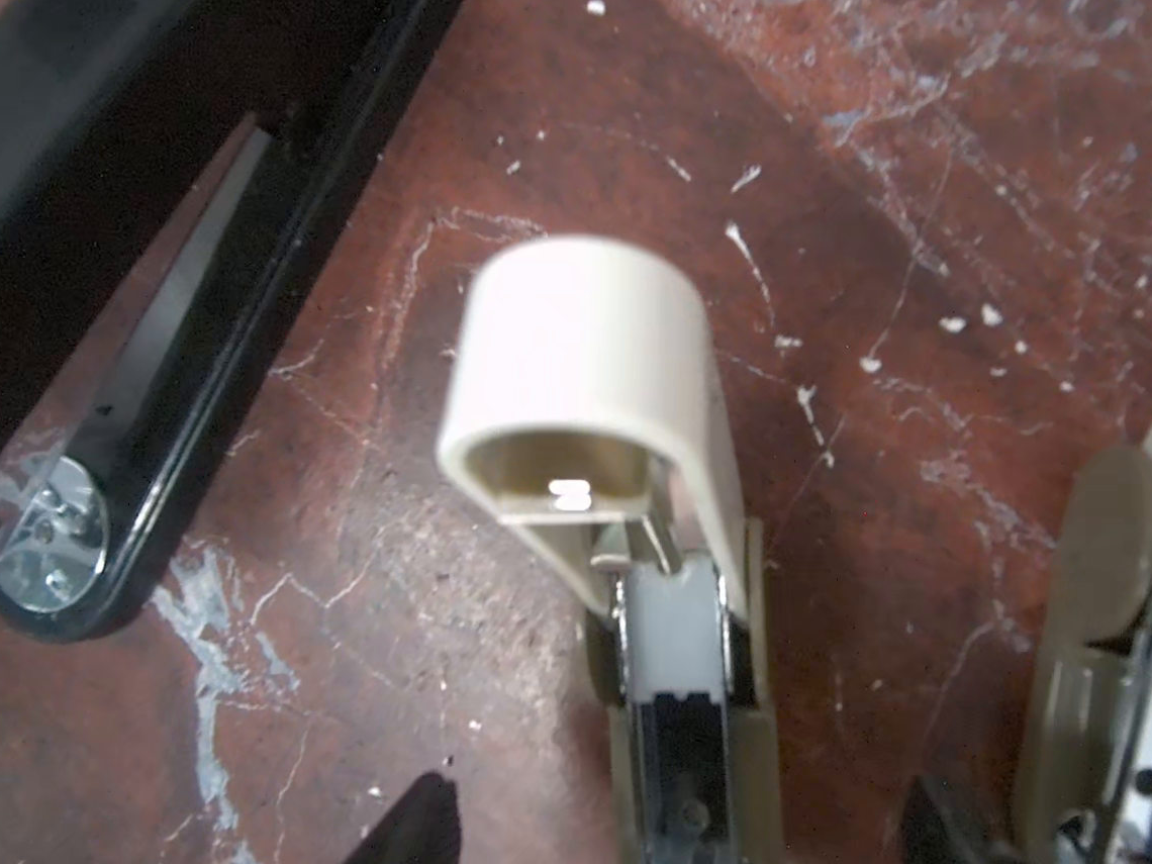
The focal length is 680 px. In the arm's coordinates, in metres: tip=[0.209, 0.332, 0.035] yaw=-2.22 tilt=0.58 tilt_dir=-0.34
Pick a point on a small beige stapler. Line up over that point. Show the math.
Small beige stapler: at (678, 645)
Spot straight below the gripper: (672, 788)
Gap right in the picture ≈ 0.001 m
Gap up in the picture ≈ 0.020 m
Picture right, in the arm's axes = (cos(yaw), sin(yaw)) = (cos(-2.22), sin(-2.22)) = (-0.605, -0.797)
Picture up, in the arm's axes = (-sin(yaw), cos(yaw)) = (0.797, -0.605)
Move = gap right × picture right + gap up × picture up = 0.001 × (-0.605, -0.797) + 0.020 × (0.797, -0.605) = (0.015, -0.013) m
Goal = tip + move = (0.209, 0.332) + (0.015, -0.013) = (0.224, 0.319) m
Distance to move = √(0.015² + (-0.013)²) = 0.01985 m
Lined up to begin with (within 0.02 m)? 0.01985 < 0.02, so yes
